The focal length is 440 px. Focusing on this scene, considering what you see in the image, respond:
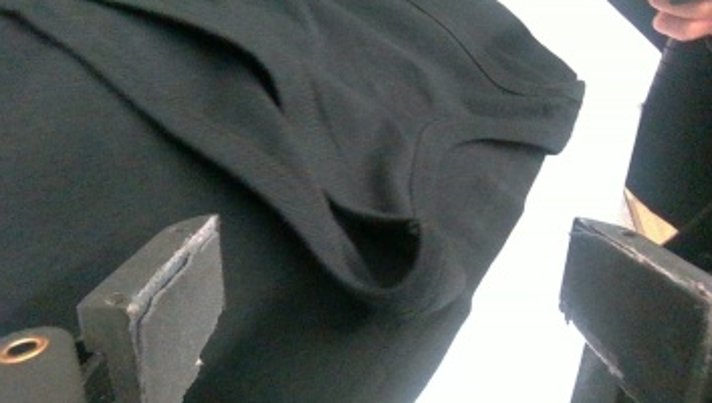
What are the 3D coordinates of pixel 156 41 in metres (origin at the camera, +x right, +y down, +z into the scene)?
(-0.080, -0.064, 0.177)

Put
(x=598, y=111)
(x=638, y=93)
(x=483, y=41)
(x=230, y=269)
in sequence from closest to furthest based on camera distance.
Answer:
(x=230, y=269), (x=483, y=41), (x=598, y=111), (x=638, y=93)

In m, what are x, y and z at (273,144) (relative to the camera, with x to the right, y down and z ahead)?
(-0.031, -0.021, 0.164)

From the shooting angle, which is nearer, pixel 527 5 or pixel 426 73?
pixel 426 73

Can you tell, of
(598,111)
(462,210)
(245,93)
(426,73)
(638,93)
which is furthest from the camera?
(638,93)

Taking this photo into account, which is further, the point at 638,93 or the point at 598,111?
the point at 638,93

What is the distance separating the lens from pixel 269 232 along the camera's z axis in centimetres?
15.6

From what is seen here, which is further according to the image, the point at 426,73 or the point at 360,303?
the point at 426,73

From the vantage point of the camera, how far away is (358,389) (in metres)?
0.141

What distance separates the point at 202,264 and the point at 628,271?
79mm

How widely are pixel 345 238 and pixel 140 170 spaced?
0.073m

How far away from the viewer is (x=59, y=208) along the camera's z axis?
0.130 meters

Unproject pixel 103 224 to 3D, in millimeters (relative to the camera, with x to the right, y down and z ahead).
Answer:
(-77, 7, 133)

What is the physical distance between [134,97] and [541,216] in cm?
20.7

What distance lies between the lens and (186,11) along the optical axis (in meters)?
0.187

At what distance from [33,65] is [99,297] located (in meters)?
0.129

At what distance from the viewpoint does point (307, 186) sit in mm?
155

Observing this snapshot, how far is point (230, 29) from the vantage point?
0.190 metres

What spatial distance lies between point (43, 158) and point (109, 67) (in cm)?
4.4

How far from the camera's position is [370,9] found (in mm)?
257

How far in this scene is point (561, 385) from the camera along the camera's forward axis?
190 millimetres

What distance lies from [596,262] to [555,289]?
0.495ft

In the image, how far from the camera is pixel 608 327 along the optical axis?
3.10 inches
